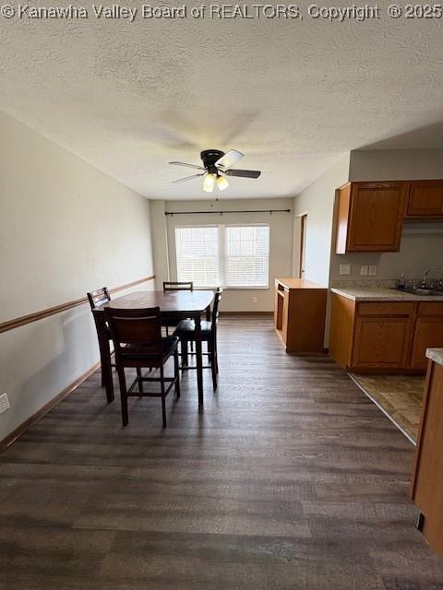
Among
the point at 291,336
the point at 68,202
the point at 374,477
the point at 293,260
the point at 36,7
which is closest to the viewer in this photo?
the point at 36,7

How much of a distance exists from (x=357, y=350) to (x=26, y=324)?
126 inches

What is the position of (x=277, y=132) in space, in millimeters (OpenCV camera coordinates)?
(498, -1454, 2207)

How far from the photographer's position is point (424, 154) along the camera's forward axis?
2.69m

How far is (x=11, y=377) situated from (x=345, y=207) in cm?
359

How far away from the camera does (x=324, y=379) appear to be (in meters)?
2.74

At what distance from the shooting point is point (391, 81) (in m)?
1.55

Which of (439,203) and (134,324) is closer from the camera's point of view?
(134,324)

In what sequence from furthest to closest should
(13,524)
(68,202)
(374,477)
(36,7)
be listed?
(68,202)
(374,477)
(13,524)
(36,7)

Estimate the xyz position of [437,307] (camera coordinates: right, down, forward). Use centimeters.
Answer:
(222, 13, 254)

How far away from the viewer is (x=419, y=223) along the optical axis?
2.96 metres

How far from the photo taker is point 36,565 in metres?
1.14

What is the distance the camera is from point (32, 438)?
1.92 m

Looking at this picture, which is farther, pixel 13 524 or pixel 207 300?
pixel 207 300

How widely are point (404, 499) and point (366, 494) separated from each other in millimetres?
203

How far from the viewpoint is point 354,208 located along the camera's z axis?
2.76 m

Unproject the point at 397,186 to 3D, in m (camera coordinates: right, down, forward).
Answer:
(1.94, -1.19, 2.72)

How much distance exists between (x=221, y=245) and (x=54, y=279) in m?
3.42

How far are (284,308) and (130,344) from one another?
2.31 m

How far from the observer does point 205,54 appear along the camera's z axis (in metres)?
1.32

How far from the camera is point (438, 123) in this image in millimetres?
2123

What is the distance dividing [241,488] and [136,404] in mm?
1295

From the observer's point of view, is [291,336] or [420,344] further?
[291,336]
